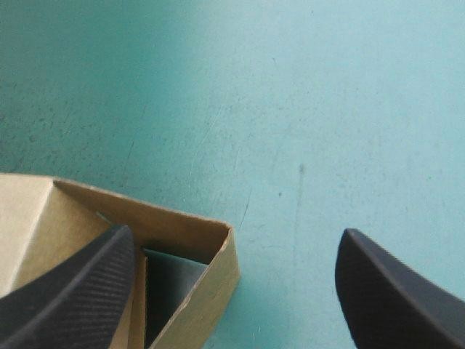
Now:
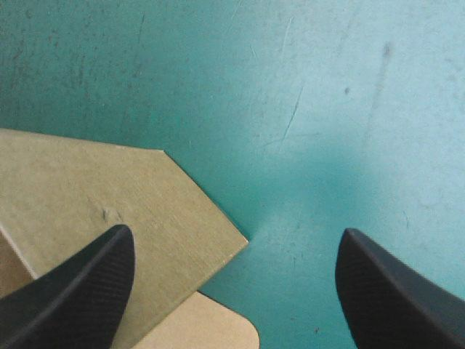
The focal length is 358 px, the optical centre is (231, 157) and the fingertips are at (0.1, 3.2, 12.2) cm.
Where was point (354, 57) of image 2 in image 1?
[282, 173]
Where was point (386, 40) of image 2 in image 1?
[300, 162]
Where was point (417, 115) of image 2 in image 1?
[326, 210]
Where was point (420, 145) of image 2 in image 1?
[331, 230]
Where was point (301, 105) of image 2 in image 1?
[250, 204]
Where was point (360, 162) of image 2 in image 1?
[294, 245]
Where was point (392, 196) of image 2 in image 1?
[318, 269]
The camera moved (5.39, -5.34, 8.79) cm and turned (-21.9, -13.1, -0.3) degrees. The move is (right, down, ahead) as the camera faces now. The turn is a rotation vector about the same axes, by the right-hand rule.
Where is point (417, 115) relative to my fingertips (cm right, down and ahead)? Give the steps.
Match in image 1: (326, 210)
Lens distortion: small
Without the rotation = (326, 210) rotated by (21.9, 13.1, 0.3) degrees = (425, 70)
Shift in y = 70 - 115 = -45 px
Pixels from centre = 70 - 157 = -87 px
Depth = (focal length * move down - pixels from centre * move ahead) / shift = (358 * (-5.34) - (-87) * 8.79) / (-45) = (-1911.72 - (-764.73)) / (-45) = -1146.99 / (-45) = 25.5 cm
Right of the camera = (x - centre x) * depth / focal length = (417 - 231) * 25.5 / 358 = 13.2 cm
Down from the camera = (y - centre y) * depth / focal length = (115 - 157) * 25.5 / 358 = -3.0 cm
Offset = (right, down, depth) - fingertips = (13.2, -3.0, 25.5) - (0.1, 3.2, 12.2) = (13.1, -6.2, 13.3) cm
Between the fingers? no
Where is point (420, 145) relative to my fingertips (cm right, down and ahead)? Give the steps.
Match in image 1: (331, 230)
Lens distortion: small
Without the rotation = (331, 230) rotated by (21.9, 13.1, 0.3) degrees = (427, 92)
Shift in y = 92 - 145 = -53 px
Pixels from centre = 92 - 157 = -65 px
Depth = (focal length * move down - pixels from centre * move ahead) / shift = (358 * (-5.34) - (-65) * 8.79) / (-53) = (-1911.72 - (-571.35)) / (-53) = -1340.37 / (-53) = 25.3 cm
Right of the camera ~ 13.2 cm
Down from the camera ~ -0.9 cm
Offset = (right, down, depth) - fingertips = (13.2, -0.9, 25.3) - (0.1, 3.2, 12.2) = (13.1, -4.1, 13.1) cm
Between the fingers? no
